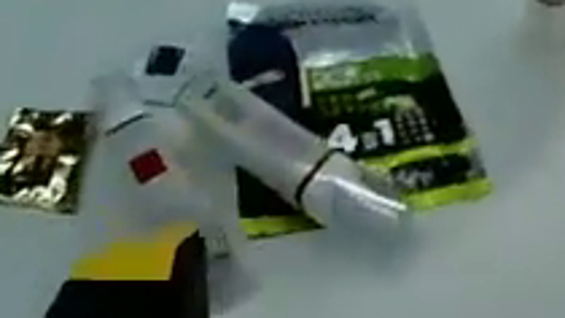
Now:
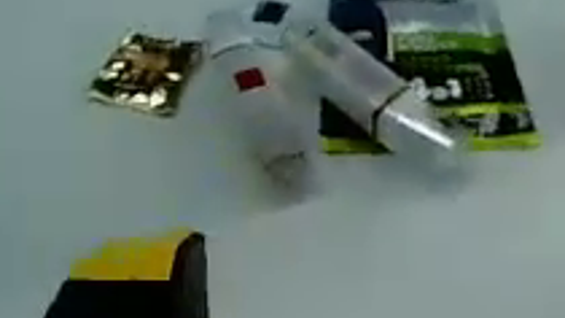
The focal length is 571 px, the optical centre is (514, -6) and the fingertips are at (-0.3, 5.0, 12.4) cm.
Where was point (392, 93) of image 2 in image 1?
[317, 156]
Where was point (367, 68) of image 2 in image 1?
[279, 130]
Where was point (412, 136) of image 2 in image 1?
[346, 204]
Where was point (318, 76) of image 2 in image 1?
[226, 145]
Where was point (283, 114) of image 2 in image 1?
[191, 206]
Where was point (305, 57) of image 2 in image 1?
[207, 125]
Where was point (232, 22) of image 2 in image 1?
[122, 86]
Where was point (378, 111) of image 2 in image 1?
[304, 181]
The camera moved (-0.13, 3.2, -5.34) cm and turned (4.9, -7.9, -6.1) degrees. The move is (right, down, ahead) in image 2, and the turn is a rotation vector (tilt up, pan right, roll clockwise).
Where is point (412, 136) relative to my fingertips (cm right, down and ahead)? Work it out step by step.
Same point in image 1: (346, 204)
Lens distortion: too large to triangulate
Depth ≈ 27.2 cm
Right of the camera ≈ -5.0 cm
Down from the camera ≈ 7.0 cm
From the fingertips = (right, down, depth) - fingertips = (-5.0, 7.0, 27.2) - (-0.3, 5.0, 12.4) = (-4.7, 2.0, 14.8) cm
Between the fingers? no
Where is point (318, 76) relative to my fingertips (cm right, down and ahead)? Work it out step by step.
Same point in image 1: (226, 145)
Lens distortion: too large to triangulate
Depth ≈ 28.8 cm
Right of the camera ≈ -10.4 cm
Down from the camera ≈ 4.4 cm
From the fingertips = (right, down, depth) - fingertips = (-10.4, 4.4, 28.8) - (-0.3, 5.0, 12.4) = (-10.1, -0.6, 16.4) cm
Between the fingers? no
